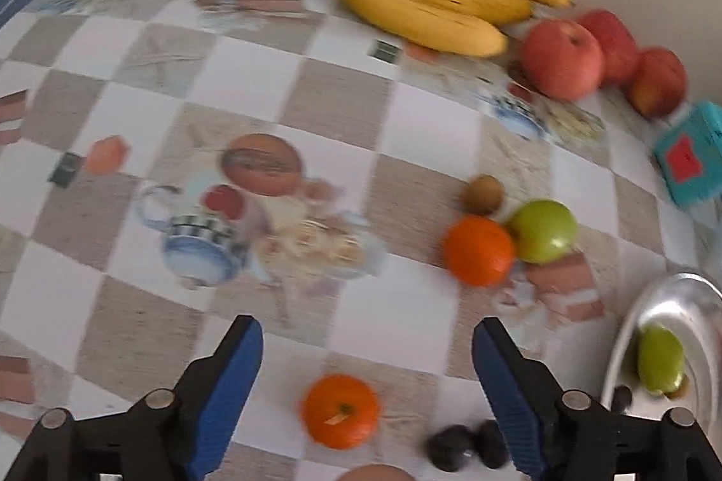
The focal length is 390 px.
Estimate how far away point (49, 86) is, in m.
0.21
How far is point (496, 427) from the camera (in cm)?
17.6
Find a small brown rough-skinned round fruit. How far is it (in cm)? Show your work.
Location: (482, 196)
Edge pixels: (462, 192), (503, 198)
Apparent size = √((503 − 462)² + (198 − 192)²) = 41 px
Physical size ≈ 2.5 cm
Distance = focal length × physical size ÷ apparent size = 390 × 2.5 ÷ 41 = 23.8 cm
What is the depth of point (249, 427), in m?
0.17
